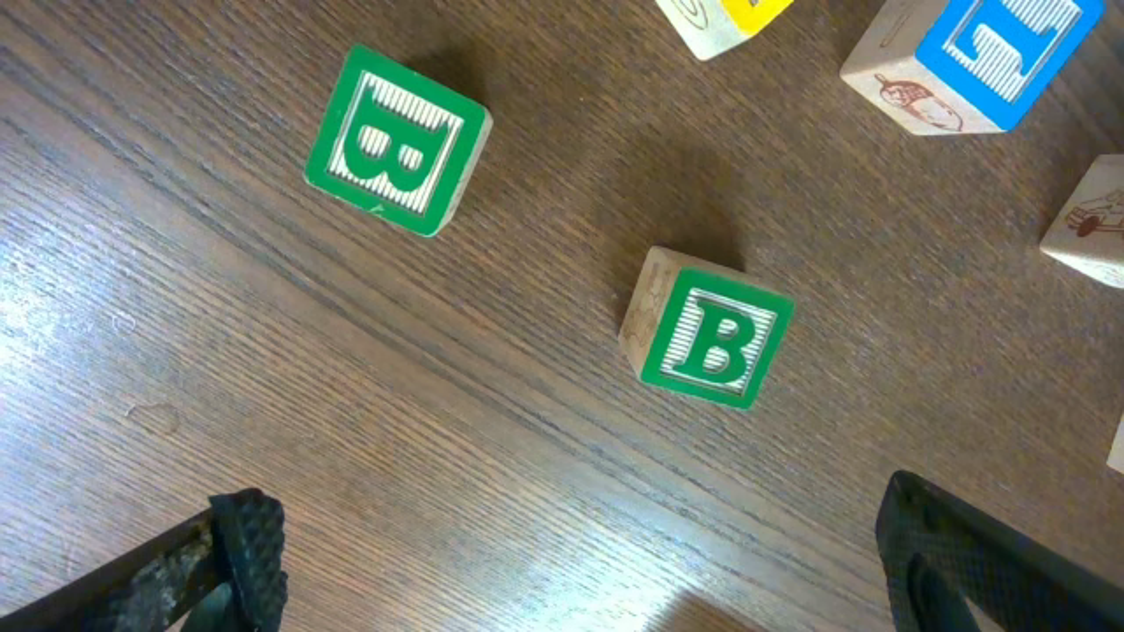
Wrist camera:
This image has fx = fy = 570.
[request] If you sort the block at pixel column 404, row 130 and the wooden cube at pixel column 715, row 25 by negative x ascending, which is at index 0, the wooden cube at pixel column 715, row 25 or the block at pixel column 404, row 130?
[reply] The wooden cube.
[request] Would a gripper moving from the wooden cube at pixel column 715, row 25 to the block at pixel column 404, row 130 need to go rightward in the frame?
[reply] No.
